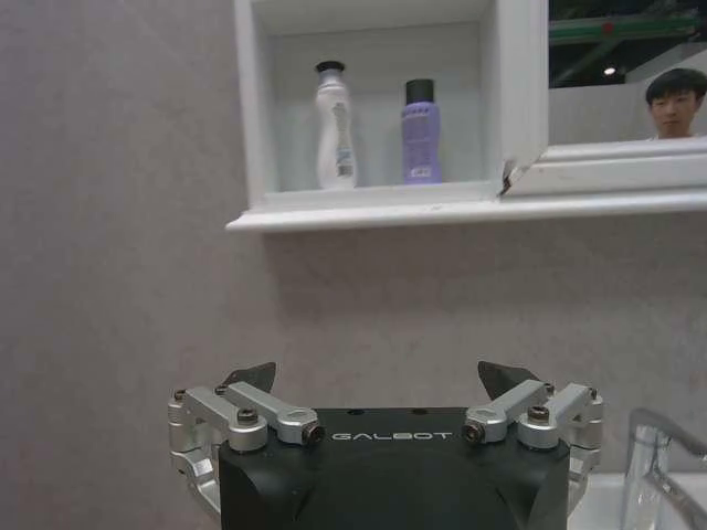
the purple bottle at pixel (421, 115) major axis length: 11.3 cm
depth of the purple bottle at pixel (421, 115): 47.7 cm
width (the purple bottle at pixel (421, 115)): 3.9 cm
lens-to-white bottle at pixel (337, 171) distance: 48.9 cm
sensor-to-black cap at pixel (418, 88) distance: 47.8 cm
